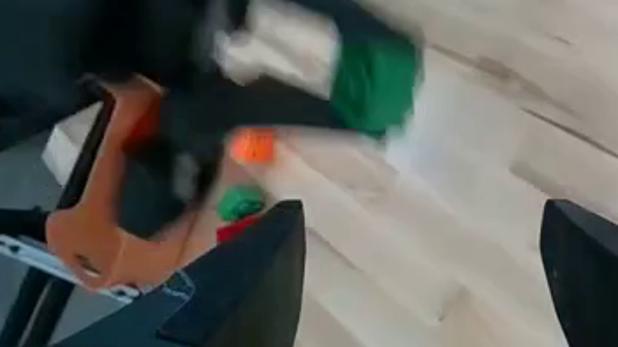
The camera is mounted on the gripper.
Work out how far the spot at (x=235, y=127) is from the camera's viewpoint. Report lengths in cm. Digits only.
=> 23.2
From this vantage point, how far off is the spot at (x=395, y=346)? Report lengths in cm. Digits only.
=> 44.5
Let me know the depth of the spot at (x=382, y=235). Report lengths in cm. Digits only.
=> 46.3
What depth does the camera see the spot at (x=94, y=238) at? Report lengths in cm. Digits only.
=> 66.2
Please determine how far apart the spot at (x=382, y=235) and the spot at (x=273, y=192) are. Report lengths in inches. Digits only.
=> 5.1
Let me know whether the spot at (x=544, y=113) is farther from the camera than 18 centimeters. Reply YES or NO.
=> YES.
